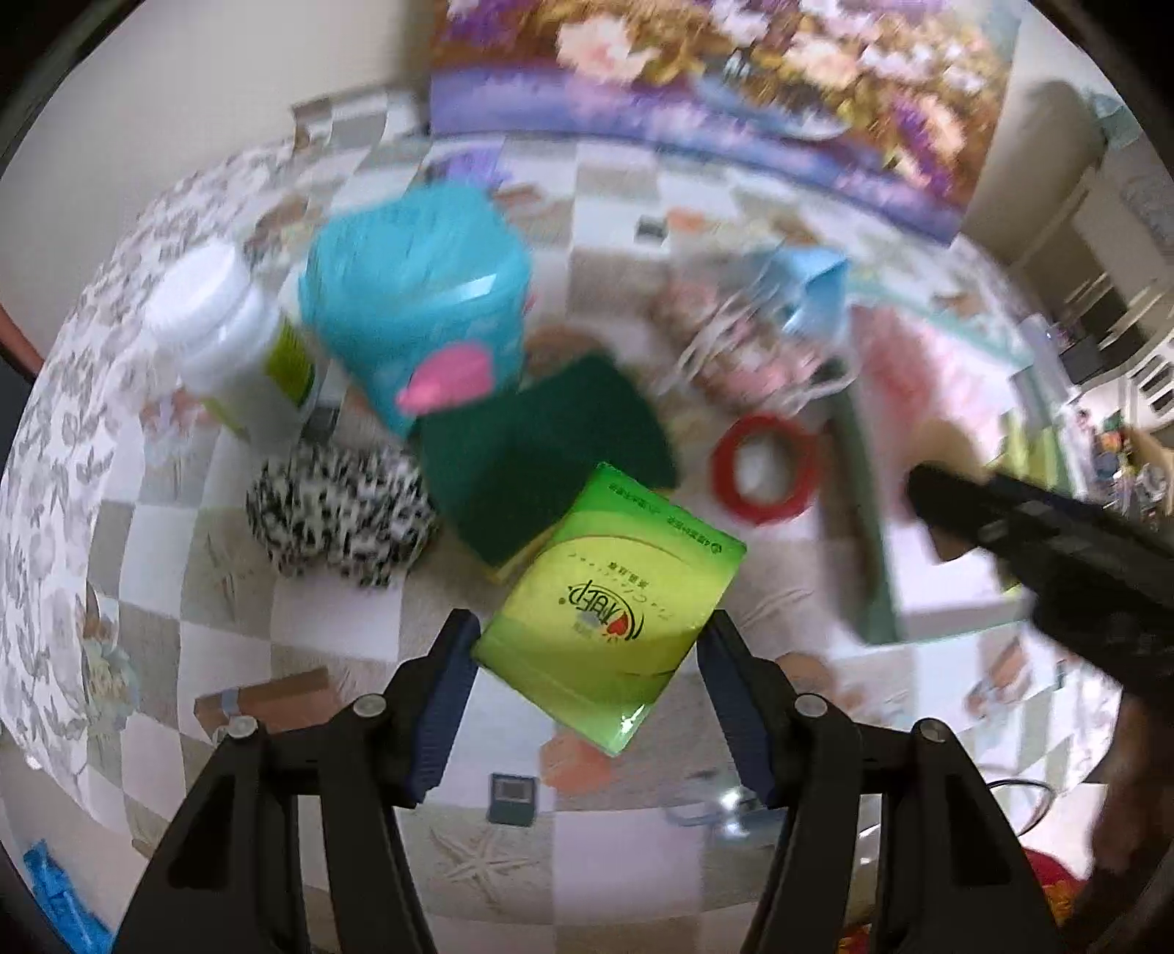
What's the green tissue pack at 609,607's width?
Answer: Approx. 4.4 cm.
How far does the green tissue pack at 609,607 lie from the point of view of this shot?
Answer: Approx. 10.8 cm.
